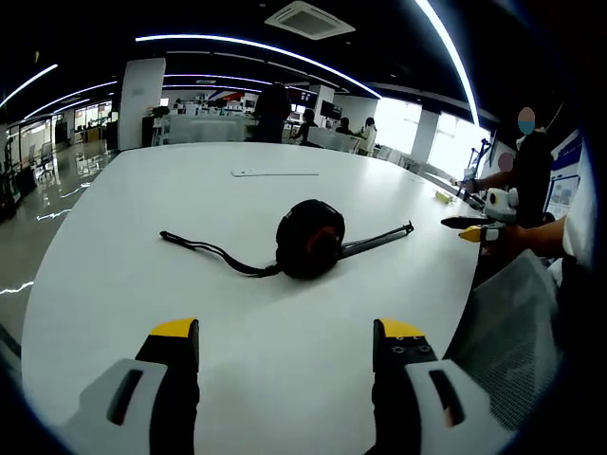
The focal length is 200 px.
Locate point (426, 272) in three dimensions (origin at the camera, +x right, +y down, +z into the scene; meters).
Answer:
(0.234, 0.075, 0.297)

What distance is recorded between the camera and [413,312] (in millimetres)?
215

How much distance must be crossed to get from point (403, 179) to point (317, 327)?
3.826ft

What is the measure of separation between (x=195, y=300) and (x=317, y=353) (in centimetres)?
13.2

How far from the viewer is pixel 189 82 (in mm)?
4406

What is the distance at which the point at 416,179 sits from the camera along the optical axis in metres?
1.294

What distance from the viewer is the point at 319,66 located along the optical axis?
13.587 ft

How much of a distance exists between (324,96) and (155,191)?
24.184ft

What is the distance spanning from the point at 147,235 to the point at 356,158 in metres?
1.324

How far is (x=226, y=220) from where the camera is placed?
0.319m

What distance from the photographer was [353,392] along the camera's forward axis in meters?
0.126

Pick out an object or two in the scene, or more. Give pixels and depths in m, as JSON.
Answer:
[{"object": "tape measure", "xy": [310, 238], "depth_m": 0.220}]

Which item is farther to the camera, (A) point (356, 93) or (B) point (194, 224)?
(A) point (356, 93)

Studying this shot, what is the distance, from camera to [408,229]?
1.331ft

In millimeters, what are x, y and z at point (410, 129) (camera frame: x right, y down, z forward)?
(3506, -3095, 4792)

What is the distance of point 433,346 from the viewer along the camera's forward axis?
0.168 m

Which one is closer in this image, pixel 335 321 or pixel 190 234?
pixel 335 321
